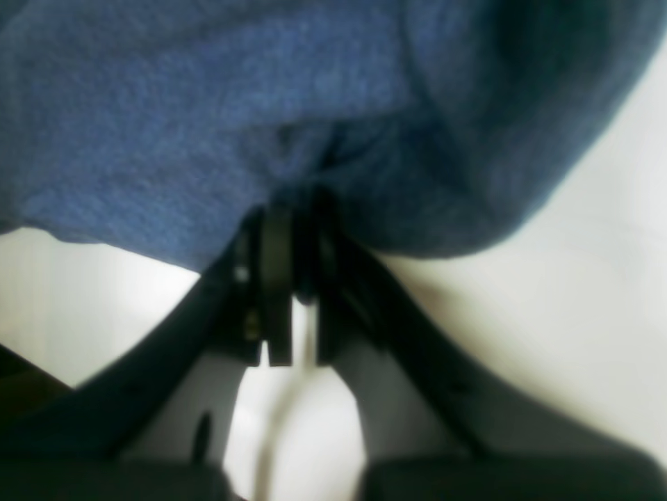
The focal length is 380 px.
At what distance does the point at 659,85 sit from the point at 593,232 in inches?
1.39

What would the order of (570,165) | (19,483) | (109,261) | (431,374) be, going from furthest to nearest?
1. (109,261)
2. (570,165)
3. (431,374)
4. (19,483)

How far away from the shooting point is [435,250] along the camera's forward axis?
0.367 ft

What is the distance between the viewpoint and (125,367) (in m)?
0.059

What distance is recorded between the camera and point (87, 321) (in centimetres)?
21.6

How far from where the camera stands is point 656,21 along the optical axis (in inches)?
3.60

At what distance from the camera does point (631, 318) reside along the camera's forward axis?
0.333ft

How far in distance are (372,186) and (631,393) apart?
8.5 cm

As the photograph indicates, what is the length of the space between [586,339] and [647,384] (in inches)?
0.63

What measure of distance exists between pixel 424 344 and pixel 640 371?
70 mm

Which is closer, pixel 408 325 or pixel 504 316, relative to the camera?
pixel 408 325

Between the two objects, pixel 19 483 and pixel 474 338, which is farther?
pixel 474 338

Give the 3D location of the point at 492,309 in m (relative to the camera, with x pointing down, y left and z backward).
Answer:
(0.017, -0.046, -0.116)

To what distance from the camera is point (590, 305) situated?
105mm

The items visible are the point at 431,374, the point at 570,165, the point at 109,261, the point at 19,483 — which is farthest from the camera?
the point at 109,261

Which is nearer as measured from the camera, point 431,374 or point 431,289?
point 431,374

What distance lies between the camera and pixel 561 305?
10.8 centimetres

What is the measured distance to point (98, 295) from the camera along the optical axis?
8.17 inches

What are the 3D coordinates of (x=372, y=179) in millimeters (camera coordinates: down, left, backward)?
(-20, -11, -111)

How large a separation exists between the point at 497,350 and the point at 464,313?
0.014 meters

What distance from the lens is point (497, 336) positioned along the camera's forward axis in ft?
0.382

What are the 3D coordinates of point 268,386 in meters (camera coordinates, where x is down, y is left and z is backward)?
(0.056, 0.027, -0.156)

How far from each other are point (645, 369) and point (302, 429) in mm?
110
